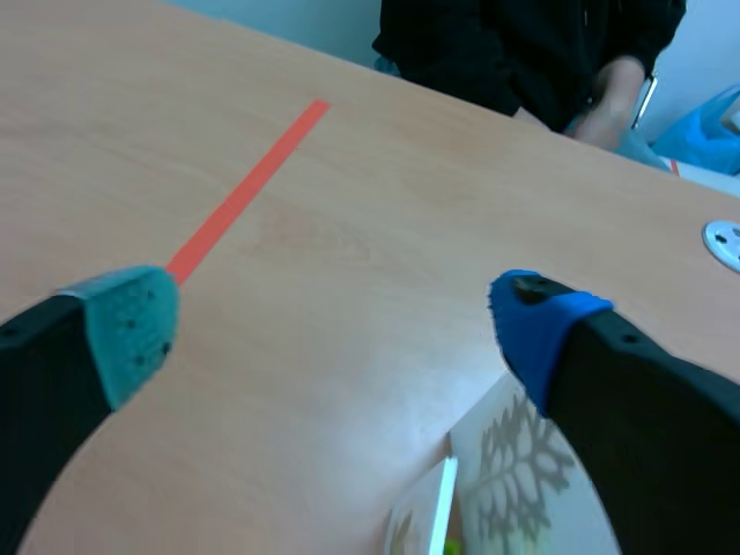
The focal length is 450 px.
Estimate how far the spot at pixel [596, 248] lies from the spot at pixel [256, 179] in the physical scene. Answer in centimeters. approximately 34.8 centimeters
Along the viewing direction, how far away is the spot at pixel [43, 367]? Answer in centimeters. approximately 7.8 centimeters
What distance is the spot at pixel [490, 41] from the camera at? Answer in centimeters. approximately 76.8 centimeters
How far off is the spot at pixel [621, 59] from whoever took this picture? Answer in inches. approximately 34.3 inches
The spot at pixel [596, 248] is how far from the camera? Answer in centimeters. approximately 46.5 centimeters
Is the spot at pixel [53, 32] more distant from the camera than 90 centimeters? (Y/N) N
